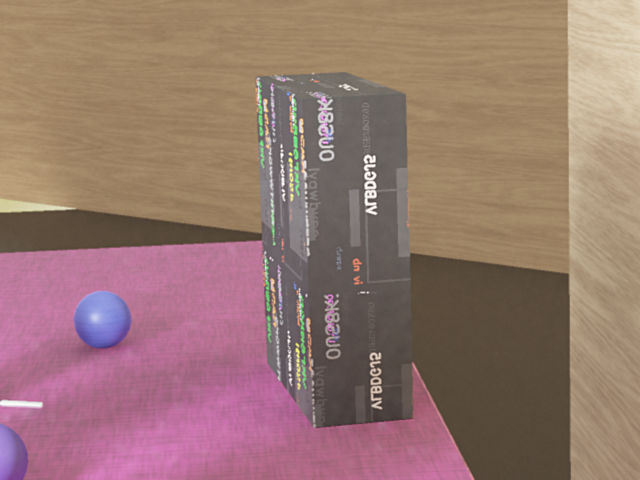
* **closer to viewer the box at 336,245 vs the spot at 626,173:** the box at 336,245
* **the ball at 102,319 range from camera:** 1.2 meters
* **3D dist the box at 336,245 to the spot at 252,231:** 4.0 meters
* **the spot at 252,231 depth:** 4.9 meters
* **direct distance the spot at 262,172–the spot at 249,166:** 3.8 meters
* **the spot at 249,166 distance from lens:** 4.9 meters
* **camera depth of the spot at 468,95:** 4.4 meters
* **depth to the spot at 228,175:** 5.0 meters
